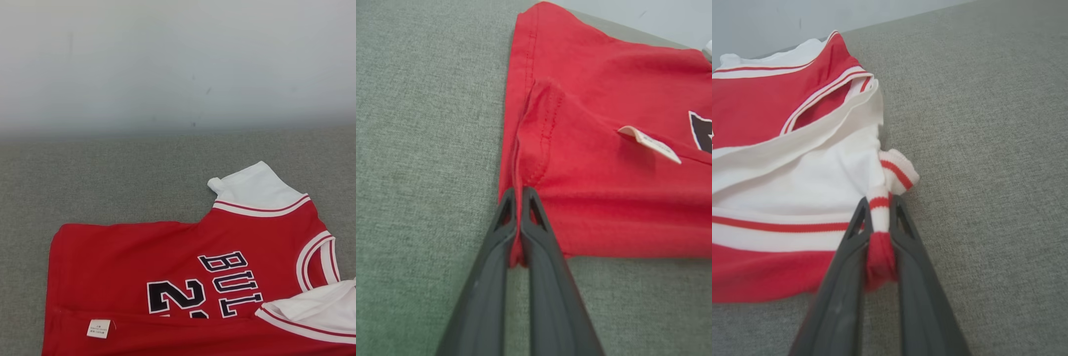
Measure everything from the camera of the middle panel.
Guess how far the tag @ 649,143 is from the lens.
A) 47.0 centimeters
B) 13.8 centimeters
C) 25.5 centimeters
B
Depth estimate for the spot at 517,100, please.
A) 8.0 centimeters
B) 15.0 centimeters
B
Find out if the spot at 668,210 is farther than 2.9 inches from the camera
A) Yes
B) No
A
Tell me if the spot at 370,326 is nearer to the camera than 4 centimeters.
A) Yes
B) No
B
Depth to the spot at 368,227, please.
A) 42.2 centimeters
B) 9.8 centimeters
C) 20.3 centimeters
B
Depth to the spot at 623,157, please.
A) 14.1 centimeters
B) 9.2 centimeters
A
